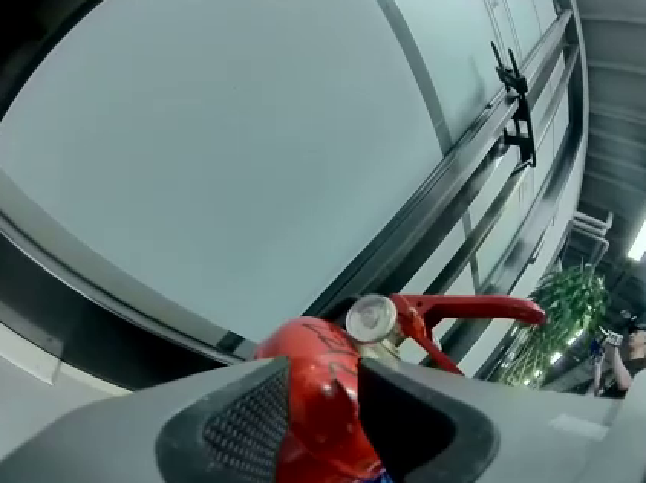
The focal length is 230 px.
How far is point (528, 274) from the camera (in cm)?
133.2
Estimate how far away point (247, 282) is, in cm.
37.3
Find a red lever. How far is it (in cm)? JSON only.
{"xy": [486, 309], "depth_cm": 12.0}
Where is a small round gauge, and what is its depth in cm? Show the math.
Location: (371, 318)
Opposite edges: (345, 319), (397, 319)
Size in pixels = 397 − 345 = 52 px
Real size ≈ 3.5 cm
Depth = focal length × real size ÷ size in pixels = 230 × 3.5 ÷ 52 = 15.5 cm
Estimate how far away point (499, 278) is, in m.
1.048
